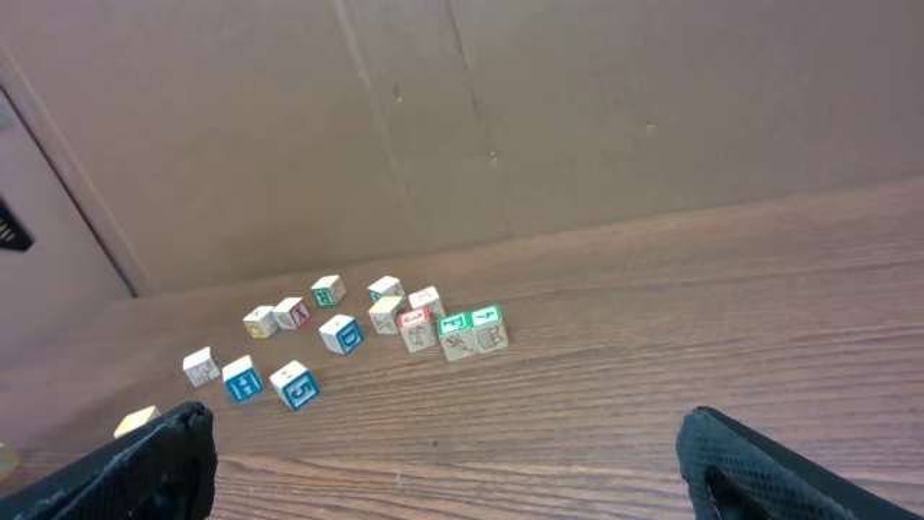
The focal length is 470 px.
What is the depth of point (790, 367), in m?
0.316
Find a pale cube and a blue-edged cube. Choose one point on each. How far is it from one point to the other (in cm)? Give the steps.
Pale cube: pixel (419, 331), depth ~ 46.4 cm
Blue-edged cube: pixel (293, 383), depth ~ 44.0 cm
Difference across the image ~ 12.5 cm
Depth difference = 46.4 - 44.0 = 2.4 cm
Straight-line distance = sqrt(difference across the image**2 + depth difference**2) = sqrt(12.5**2 + 2.4**2) = 12.7 cm
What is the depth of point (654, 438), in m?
0.300
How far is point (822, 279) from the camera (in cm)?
38.5
